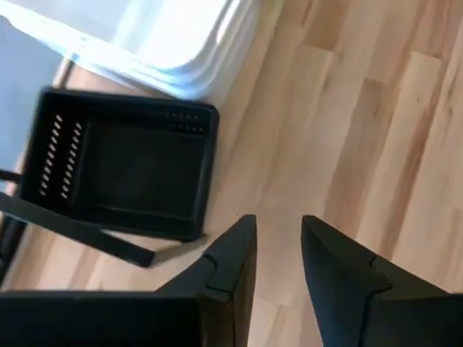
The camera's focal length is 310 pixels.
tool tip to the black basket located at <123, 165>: 27.2cm
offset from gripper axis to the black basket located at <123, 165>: left 15.2cm / down 4.7cm
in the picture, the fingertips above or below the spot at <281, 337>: above
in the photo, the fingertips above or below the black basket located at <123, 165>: below
